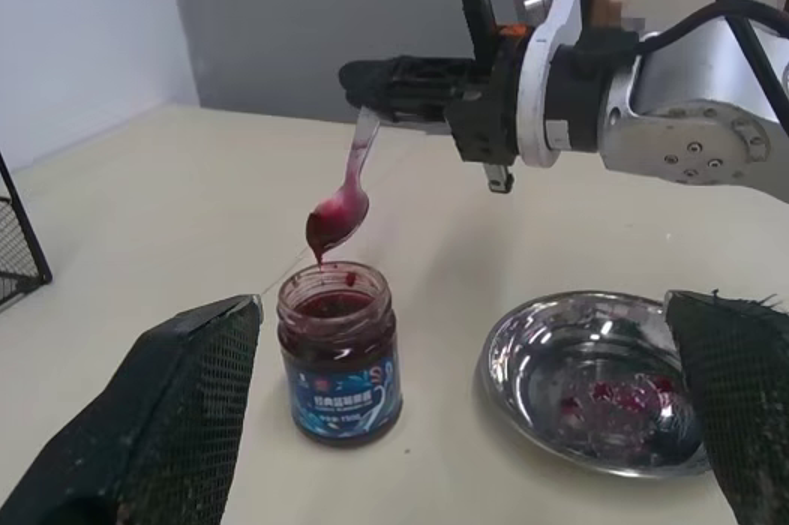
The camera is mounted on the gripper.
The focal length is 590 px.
Quick check: width of the small jam jar? Answer in a sentence.
=> To grasp the small jam jar, the gripper must open about 2.0 inches.
Compute the real length of the small jam jar. Answer in a sentence.
=> The span of the small jam jar along its longest direction is 3.4 inches.
Which sits in front relative to the camera, the round steel dish or the small jam jar? Answer in a sentence.
=> Depth-wise, of the round steel dish and the small jam jar, the nearer is the small jam jar.
What is the direct line distance between the round steel dish located at (578, 366) and the small jam jar located at (338, 321)? Answer in a sentence.
=> Between the round steel dish located at (578, 366) and the small jam jar located at (338, 321), the distance is 5.6 inches.
